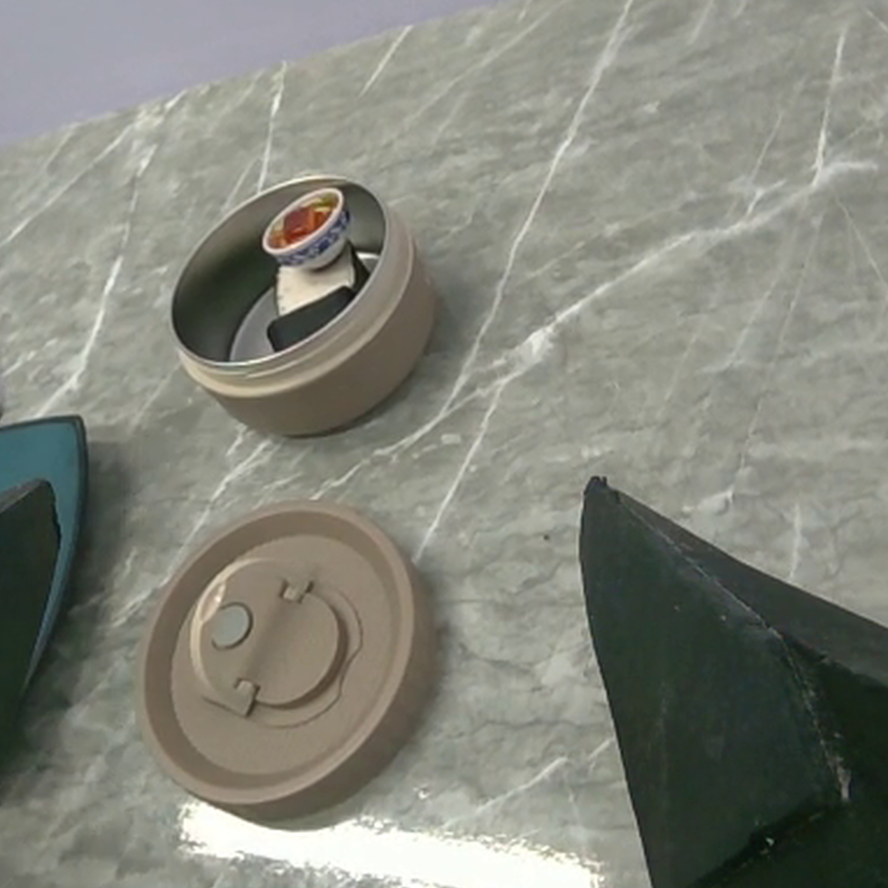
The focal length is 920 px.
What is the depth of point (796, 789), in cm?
7.6
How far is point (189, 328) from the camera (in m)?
0.417
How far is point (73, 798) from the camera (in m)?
0.350
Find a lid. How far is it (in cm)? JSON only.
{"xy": [289, 652], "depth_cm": 32.7}
